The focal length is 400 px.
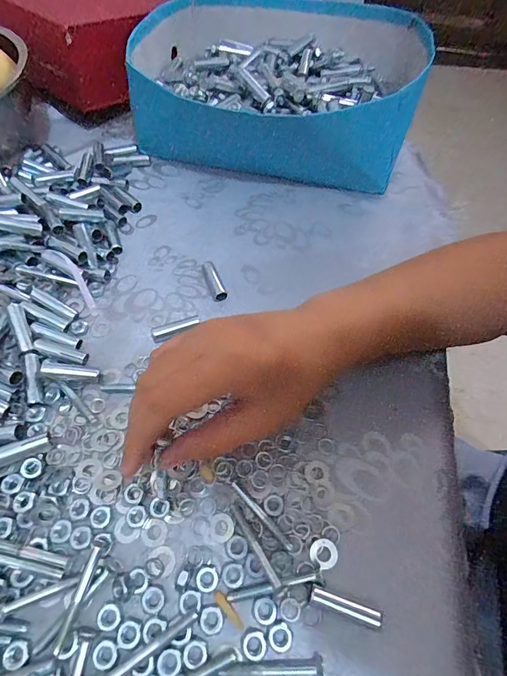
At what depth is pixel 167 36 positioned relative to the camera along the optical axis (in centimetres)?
47.2

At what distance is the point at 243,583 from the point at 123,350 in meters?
0.186

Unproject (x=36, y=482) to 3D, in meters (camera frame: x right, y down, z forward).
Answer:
(-0.140, 0.093, 0.257)

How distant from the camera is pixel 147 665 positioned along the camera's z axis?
0.209m

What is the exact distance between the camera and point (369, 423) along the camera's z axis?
0.279m

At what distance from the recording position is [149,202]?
0.411m

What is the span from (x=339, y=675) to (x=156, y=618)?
101mm

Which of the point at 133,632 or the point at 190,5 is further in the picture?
the point at 190,5

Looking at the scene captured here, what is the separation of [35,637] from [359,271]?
0.343 meters

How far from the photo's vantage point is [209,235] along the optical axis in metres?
0.387

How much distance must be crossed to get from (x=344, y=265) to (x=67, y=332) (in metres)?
0.245

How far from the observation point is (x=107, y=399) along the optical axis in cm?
29.3

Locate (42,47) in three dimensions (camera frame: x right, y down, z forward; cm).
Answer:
(-26.3, -36.3, 49.5)

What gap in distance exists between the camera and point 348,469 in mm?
264

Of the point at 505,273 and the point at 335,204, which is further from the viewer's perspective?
the point at 335,204

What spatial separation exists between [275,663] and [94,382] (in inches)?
8.33

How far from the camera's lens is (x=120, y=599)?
0.739ft

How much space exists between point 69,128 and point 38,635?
517mm

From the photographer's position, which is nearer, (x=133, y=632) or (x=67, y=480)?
(x=133, y=632)

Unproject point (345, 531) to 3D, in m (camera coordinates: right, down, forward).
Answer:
(0.057, 0.119, 0.244)

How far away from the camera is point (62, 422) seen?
0.934 ft

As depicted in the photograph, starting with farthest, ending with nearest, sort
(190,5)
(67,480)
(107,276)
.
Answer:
1. (190,5)
2. (107,276)
3. (67,480)

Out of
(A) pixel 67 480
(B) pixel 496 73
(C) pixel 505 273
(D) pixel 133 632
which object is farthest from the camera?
(B) pixel 496 73
